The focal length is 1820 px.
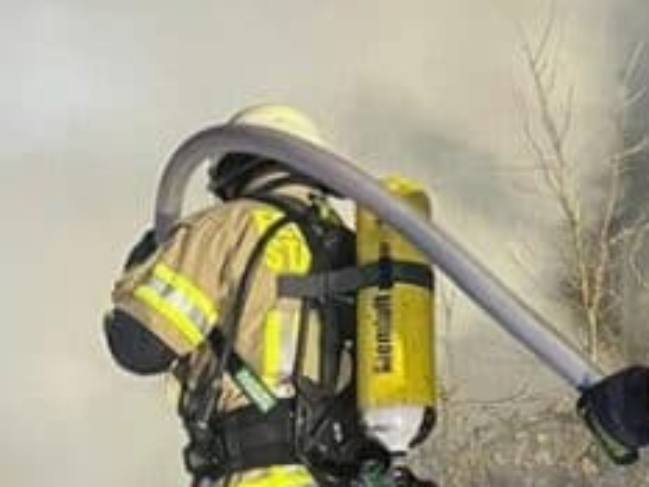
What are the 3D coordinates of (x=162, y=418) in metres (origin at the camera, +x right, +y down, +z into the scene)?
(-0.68, 0.74, 7.63)

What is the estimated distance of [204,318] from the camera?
12.9ft

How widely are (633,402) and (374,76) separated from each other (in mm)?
6010

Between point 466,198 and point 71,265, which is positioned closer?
point 71,265

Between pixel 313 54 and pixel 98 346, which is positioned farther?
pixel 313 54

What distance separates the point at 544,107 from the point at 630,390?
5722 millimetres

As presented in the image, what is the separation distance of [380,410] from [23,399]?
12.3 feet

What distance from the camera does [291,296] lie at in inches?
157

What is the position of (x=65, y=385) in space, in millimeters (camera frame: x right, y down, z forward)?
(-1063, 583, 7425)

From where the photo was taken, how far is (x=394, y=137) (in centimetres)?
906

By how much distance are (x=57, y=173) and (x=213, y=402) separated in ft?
12.8

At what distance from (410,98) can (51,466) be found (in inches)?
114

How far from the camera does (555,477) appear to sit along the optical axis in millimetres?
6762

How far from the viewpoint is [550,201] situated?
8894 millimetres

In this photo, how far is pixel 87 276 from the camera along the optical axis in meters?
7.67

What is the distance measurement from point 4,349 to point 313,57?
2419mm

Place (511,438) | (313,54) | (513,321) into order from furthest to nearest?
(313,54)
(511,438)
(513,321)

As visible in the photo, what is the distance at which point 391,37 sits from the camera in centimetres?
918

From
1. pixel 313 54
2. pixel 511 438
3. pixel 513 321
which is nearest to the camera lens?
pixel 513 321

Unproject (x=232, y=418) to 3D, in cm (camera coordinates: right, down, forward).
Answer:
(-20, 39, 403)

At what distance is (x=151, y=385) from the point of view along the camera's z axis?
761cm

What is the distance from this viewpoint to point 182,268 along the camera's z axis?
13.0 ft

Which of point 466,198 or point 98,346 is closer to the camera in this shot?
point 98,346
